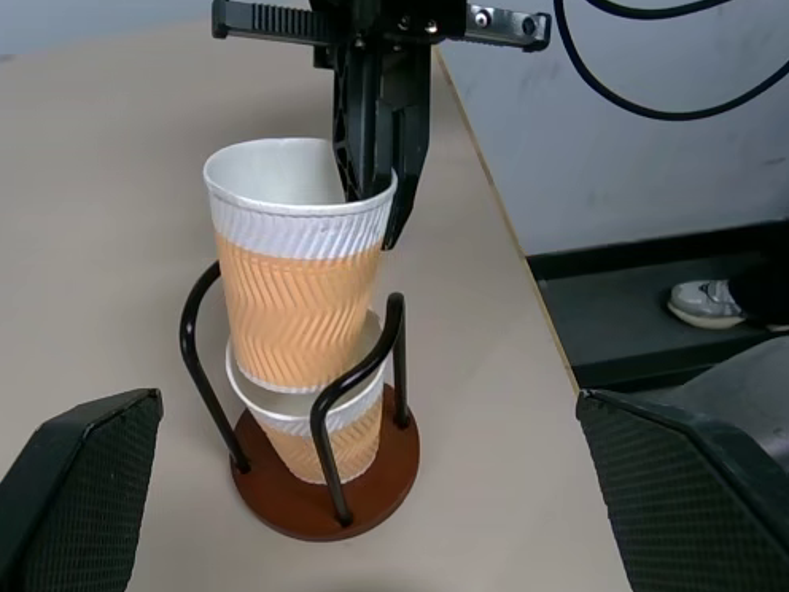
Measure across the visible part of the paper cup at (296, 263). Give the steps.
Real size: about 5.8 cm
Endpoints: (222, 276), (379, 250)
Size in pixels = sqrt((379 - 222)^2 + (276 - 250)^2) = 159 px
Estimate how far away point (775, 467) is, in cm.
6.9
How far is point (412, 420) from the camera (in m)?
0.34
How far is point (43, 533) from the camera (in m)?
0.06
